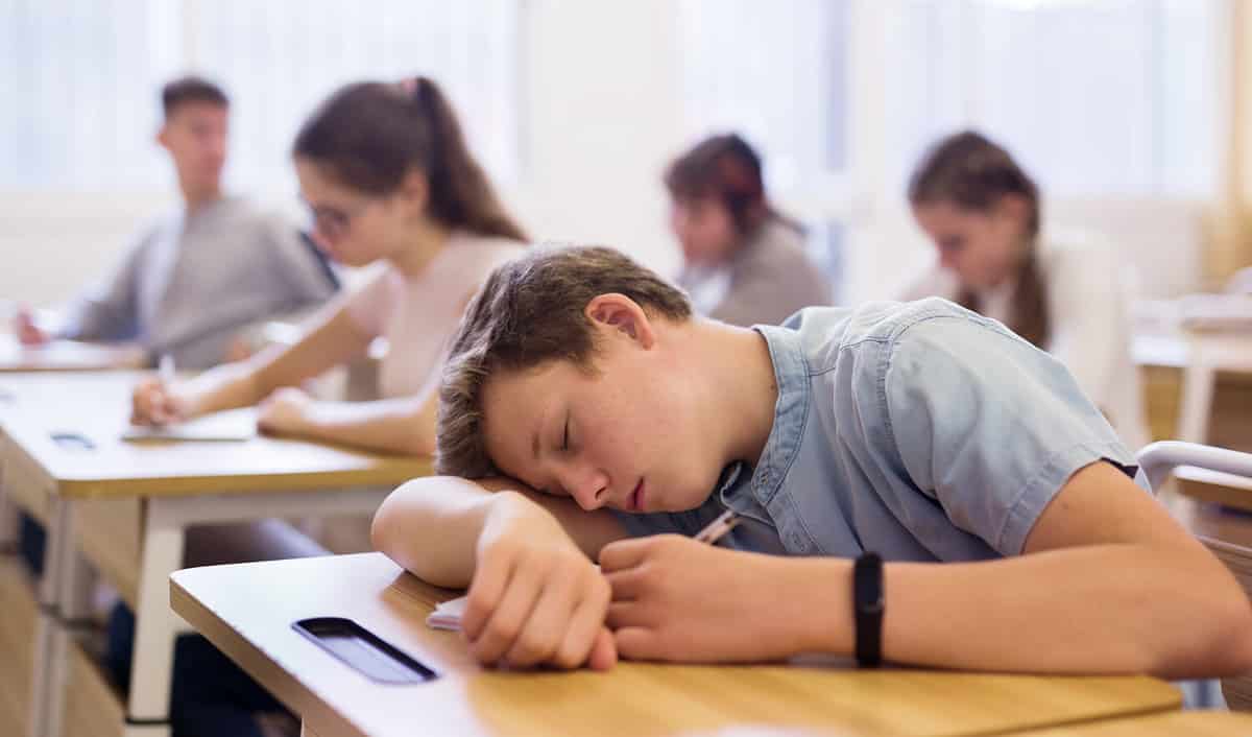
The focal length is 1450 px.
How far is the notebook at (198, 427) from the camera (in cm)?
215.6
